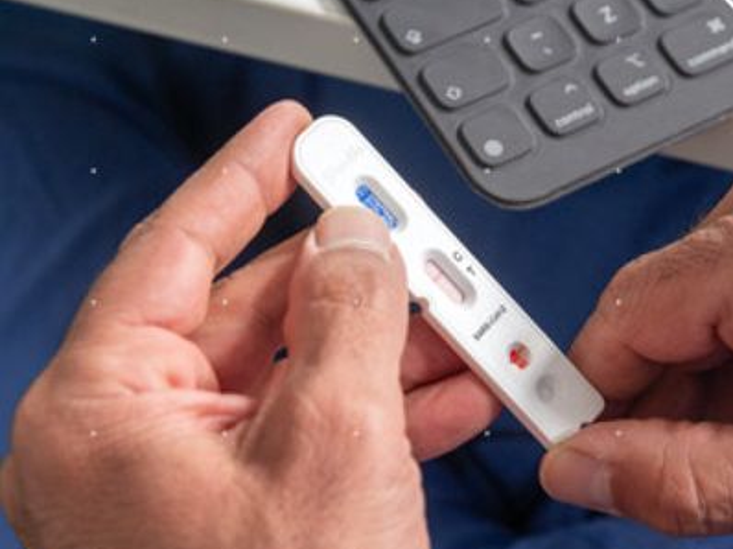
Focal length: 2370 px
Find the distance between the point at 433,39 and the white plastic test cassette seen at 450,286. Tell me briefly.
It's about 4.7 centimetres.
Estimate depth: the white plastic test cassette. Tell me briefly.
Its depth is about 45.5 centimetres.
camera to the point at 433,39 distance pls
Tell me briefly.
Estimated at 45.1 centimetres.
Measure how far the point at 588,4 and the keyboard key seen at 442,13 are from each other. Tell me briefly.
Around 2.8 centimetres.
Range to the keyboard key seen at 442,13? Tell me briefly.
The keyboard key seen at 442,13 sits about 45.3 centimetres away.
